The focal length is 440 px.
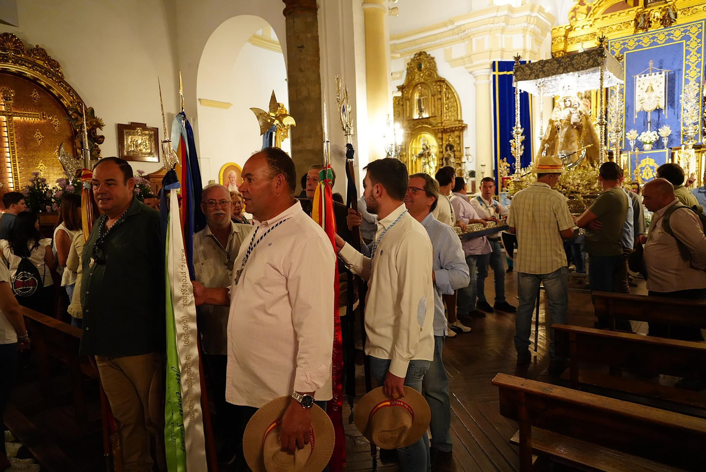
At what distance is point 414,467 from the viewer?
80.5 inches

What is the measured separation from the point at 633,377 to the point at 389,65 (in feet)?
17.5

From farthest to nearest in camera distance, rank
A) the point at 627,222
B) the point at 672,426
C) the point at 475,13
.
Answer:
the point at 475,13, the point at 627,222, the point at 672,426

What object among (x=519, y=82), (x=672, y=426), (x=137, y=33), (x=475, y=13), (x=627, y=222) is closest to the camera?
(x=672, y=426)

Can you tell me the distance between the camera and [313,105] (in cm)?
664

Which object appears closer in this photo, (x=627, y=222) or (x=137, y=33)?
(x=627, y=222)

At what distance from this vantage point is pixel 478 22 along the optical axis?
42.7 ft

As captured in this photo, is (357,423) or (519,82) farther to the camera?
(519,82)

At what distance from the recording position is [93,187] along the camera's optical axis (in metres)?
2.26

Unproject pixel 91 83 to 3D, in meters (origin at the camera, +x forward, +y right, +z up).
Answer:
(8.23, -4.94, 2.89)

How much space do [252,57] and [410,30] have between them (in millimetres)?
6065

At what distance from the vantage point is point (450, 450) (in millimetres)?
2572

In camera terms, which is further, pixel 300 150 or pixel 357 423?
pixel 300 150

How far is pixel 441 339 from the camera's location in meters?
2.45

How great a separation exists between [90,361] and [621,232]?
15.7ft

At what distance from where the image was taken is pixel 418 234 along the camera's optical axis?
77.8 inches

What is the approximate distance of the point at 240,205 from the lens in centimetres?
385

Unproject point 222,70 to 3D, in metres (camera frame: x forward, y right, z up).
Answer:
(9.47, -2.83, 3.61)

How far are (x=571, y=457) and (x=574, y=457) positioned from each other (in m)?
0.02

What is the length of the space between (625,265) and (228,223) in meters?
4.51

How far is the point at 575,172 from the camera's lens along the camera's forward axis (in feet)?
28.2

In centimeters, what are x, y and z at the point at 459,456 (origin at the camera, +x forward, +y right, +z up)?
(258, 63, -131)

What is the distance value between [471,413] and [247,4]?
7.79 m
